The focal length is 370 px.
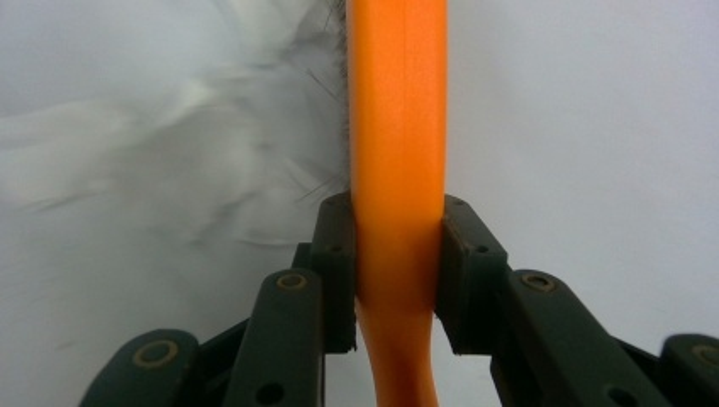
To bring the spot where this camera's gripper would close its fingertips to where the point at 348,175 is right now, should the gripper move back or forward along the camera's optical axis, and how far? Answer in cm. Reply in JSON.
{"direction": "forward", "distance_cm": 4.2}

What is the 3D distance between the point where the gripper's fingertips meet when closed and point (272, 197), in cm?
5.9

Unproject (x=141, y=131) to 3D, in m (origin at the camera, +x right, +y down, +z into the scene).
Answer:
(-0.083, -0.027, 0.141)

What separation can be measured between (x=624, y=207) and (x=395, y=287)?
5.90 inches

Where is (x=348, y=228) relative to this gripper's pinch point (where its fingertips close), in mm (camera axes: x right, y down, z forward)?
(-11, -1, -26)

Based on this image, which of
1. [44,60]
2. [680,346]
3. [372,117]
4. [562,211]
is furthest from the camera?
[562,211]

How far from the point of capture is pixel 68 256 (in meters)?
0.14

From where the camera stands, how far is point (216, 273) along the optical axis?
14.8 centimetres

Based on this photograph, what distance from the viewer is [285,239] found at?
5.99 inches

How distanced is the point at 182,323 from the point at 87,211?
0.06m

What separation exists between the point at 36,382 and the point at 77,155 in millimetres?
87

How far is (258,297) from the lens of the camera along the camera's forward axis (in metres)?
0.07

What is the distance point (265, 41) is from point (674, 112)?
19.7 cm

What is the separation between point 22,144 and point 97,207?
0.109ft

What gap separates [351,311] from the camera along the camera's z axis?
7.8cm

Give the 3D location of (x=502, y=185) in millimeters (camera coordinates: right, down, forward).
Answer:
(65, -8, 167)

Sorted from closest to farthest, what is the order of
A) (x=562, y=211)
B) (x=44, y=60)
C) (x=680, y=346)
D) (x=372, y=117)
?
(x=680, y=346)
(x=372, y=117)
(x=44, y=60)
(x=562, y=211)

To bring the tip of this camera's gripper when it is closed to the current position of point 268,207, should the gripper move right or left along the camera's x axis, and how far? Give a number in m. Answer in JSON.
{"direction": "left", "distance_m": 0.046}

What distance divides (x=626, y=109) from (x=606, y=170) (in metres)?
0.03

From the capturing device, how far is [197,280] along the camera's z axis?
5.79 inches

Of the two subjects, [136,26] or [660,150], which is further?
[660,150]

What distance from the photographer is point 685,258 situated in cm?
18.4

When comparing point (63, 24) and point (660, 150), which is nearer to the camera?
point (63, 24)

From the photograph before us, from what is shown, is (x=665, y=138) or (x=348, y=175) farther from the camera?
(x=665, y=138)

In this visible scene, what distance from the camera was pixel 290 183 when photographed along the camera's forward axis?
152 mm

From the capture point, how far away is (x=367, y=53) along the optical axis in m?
0.08

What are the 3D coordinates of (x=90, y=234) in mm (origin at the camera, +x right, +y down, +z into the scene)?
(-103, 12, 140)
